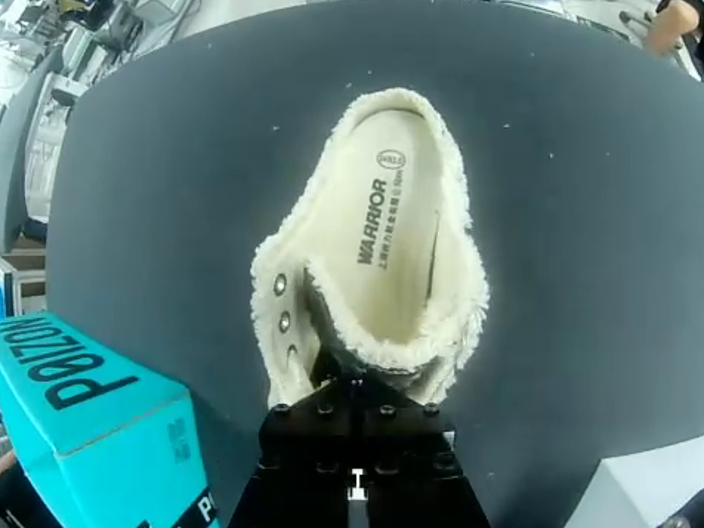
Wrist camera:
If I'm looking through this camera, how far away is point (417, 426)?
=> 8.2 cm
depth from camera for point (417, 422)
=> 8.5 cm
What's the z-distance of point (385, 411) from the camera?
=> 8.8 cm
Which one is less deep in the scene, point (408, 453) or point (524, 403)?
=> Point (408, 453)
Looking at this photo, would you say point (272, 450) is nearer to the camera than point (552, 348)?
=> Yes
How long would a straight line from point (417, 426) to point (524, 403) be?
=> 15.9 cm
